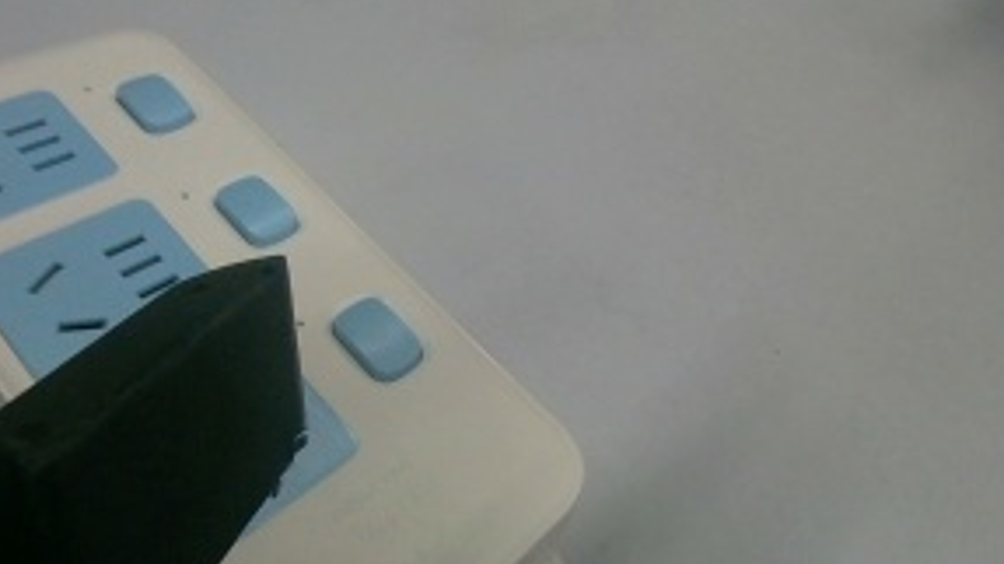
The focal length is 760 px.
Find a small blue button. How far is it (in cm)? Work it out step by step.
Location: (372, 334)
Edge pixels: (356, 360), (396, 321)
Span in the image = √((396 − 356)² + (360 − 321)²) = 56 px
Real span ≈ 1.1 cm
Depth = focal length × real span / span in the image = 760 × 1.1 / 56 = 14.9 cm
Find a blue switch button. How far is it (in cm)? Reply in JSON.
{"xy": [148, 96], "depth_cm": 18.0}
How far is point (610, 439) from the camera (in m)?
0.186
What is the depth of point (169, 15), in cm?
24.5
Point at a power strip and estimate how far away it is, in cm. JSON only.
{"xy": [71, 176], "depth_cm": 16.0}
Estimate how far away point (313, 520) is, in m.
0.131
